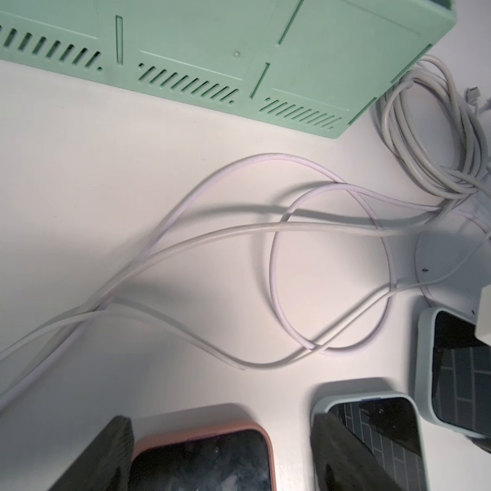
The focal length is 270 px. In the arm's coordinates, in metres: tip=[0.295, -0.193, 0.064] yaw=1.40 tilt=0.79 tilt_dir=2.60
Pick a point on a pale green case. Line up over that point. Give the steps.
Pale green case: at (292, 64)
Where the gripper would land: (188, 391)
Offset right in the image ≈ 0.045 m
Offset up in the image ≈ 0.165 m
Image right, in the arm's axes = (cos(yaw), sin(yaw)) = (cos(1.40), sin(1.40)) = (0.170, 0.985)
Image up, in the arm's axes = (-sin(yaw), cos(yaw)) = (-0.985, 0.170)
Move = offset right · image right + offset up · image up = 0.045 · (0.170, 0.985) + 0.165 · (-0.985, 0.170) = (-0.155, 0.072) m
New position = tip + move = (0.295, -0.193) + (-0.155, 0.072) = (0.140, -0.121) m
Length of the move = √((-0.155)² + 0.072²) = 0.171 m
Lined up to begin with (within 0.02 m)? 0.171 ≥ 0.02, so no
